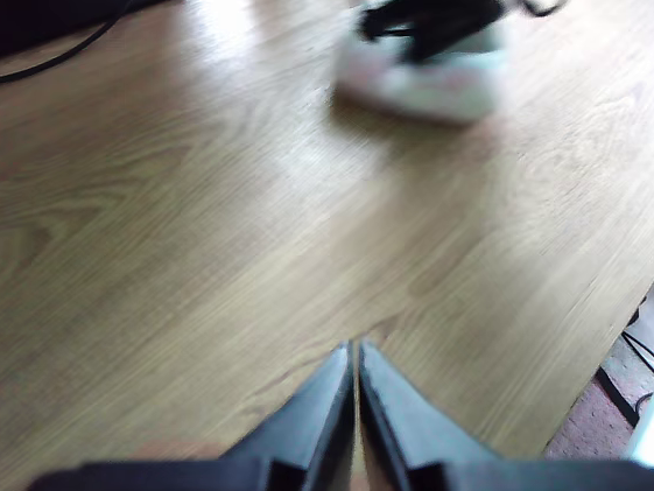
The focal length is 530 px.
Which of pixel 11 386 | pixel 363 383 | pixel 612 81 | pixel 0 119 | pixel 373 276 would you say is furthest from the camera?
pixel 612 81

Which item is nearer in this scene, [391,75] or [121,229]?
[121,229]

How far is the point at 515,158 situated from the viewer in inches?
14.85

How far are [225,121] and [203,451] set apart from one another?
228 millimetres

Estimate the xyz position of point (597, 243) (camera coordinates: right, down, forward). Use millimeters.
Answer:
(173, -1, 334)

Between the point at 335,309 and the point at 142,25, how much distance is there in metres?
0.310

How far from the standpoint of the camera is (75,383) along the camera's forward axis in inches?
10.07

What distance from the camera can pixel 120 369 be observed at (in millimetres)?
262

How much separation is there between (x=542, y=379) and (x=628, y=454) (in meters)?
0.052

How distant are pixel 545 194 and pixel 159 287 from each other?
0.256 meters

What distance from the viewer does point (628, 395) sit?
1108mm

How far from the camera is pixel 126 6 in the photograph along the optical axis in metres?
0.445

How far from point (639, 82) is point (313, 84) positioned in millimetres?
282

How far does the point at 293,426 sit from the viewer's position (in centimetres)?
9.0

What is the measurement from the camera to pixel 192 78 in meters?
0.404

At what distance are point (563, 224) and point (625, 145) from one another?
0.354 feet

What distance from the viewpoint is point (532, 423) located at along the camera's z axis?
0.260 metres

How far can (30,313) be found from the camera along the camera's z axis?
276 mm

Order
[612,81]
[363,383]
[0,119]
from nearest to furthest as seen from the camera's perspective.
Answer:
1. [363,383]
2. [0,119]
3. [612,81]

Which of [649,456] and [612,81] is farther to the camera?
[612,81]

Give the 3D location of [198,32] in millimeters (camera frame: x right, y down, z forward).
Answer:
(-107, -178, 444)

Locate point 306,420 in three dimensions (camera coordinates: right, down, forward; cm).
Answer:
(-0.4, 3.0, 9.2)

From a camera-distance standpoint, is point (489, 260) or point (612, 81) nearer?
point (489, 260)
